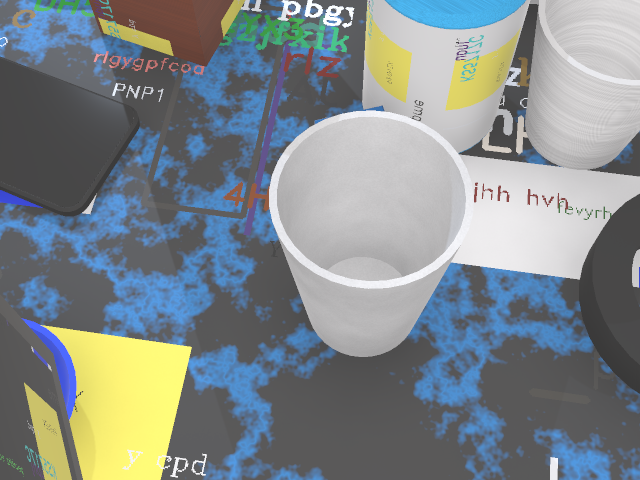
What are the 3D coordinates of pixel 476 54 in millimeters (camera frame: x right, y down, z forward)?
(69, -82, 375)

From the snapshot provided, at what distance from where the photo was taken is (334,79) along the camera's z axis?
47.7 centimetres

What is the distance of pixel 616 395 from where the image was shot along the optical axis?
393 millimetres

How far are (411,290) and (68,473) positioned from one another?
0.135 metres

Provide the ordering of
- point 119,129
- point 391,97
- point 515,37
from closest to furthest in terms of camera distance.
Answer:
point 515,37
point 391,97
point 119,129

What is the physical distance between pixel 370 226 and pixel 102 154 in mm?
152

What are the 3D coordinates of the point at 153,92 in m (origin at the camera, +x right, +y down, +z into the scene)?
(-0.094, -0.083, 0.475)

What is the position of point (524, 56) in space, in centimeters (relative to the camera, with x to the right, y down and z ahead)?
(11.7, -10.5, 48.2)

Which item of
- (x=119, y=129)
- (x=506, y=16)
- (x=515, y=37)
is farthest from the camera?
(x=119, y=129)

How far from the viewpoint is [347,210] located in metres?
0.387

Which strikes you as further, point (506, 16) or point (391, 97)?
point (391, 97)

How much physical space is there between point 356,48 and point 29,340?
0.288 m

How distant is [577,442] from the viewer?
1.256 ft

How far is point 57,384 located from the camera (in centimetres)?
28.1

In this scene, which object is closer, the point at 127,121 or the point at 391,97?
the point at 391,97

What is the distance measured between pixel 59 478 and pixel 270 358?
0.172m

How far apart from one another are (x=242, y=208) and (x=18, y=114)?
0.135 m

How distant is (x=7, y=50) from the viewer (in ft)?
1.607

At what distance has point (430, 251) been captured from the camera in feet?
1.222

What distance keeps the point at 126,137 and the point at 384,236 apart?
0.153 m

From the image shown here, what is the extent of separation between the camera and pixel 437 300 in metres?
0.415

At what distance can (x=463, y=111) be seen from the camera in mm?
413
